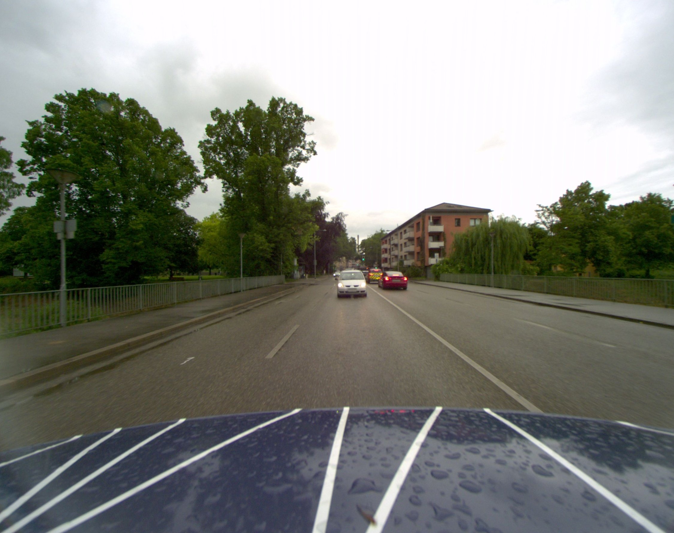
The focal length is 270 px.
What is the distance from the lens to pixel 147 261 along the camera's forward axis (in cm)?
2940

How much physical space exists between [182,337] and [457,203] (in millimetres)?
52457

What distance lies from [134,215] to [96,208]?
9.60ft

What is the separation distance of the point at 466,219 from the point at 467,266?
1733 centimetres

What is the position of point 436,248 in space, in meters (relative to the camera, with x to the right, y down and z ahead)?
(17.40, -3.06, 47.19)

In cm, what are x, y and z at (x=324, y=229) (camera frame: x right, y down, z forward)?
(-251, -785, 5917)

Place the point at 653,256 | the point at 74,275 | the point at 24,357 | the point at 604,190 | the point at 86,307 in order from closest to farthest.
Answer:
the point at 24,357 → the point at 86,307 → the point at 74,275 → the point at 604,190 → the point at 653,256

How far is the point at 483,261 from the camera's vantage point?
32310 millimetres

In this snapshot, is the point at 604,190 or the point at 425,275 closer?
the point at 604,190

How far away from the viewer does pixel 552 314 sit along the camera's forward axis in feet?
31.2

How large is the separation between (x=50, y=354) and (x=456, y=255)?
35.9m

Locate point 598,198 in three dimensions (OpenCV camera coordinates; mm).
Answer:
(34942, -9002, 35375)

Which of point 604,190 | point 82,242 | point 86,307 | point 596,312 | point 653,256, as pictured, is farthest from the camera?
point 653,256

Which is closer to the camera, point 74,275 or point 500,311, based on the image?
point 500,311

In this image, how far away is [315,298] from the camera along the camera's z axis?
655 inches

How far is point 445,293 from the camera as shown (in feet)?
61.2

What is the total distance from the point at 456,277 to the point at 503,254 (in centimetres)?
763

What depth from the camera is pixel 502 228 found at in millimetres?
30246

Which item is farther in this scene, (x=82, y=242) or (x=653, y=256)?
(x=653, y=256)

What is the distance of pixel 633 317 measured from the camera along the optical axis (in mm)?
8249

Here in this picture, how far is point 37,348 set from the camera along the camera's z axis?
6101 millimetres

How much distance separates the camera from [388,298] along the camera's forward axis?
14980 millimetres

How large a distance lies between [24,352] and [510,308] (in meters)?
14.7
